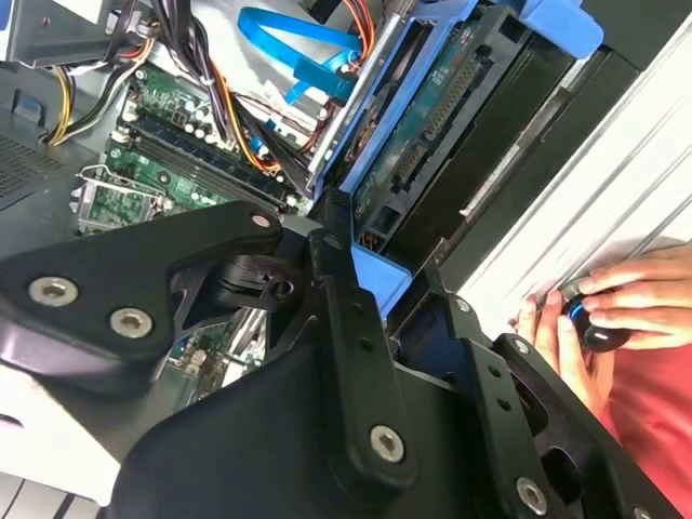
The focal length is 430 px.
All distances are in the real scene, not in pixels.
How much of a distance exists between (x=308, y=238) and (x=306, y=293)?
0.018 metres

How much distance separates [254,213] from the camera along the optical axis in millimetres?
111

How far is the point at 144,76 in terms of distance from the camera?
0.331 m

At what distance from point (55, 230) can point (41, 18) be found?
0.680ft

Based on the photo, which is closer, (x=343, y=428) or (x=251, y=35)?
(x=343, y=428)

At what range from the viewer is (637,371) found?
0.625 m

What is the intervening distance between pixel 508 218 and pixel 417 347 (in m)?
0.124

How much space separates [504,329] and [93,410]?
467 millimetres

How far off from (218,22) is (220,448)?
1.156 feet

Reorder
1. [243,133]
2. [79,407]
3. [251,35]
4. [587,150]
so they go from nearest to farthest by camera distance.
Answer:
[79,407] → [251,35] → [243,133] → [587,150]

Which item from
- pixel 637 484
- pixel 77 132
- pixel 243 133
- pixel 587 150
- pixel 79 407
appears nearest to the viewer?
pixel 79 407

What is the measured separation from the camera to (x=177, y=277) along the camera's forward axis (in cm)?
8.5

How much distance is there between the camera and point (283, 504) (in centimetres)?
5.6

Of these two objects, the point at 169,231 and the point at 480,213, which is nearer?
the point at 169,231

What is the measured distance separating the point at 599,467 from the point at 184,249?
0.095 m

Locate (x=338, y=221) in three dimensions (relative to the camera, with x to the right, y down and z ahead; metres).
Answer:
(-0.001, -0.011, 0.130)

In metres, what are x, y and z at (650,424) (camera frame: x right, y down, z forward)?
(0.439, 0.239, 0.607)

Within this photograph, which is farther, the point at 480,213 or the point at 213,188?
the point at 213,188

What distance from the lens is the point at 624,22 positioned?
0.575 ft

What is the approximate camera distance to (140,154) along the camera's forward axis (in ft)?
1.175

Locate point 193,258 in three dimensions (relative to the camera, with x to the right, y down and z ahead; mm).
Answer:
(-30, 0, 86)

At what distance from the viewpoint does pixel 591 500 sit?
84mm

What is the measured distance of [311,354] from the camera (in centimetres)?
8.3
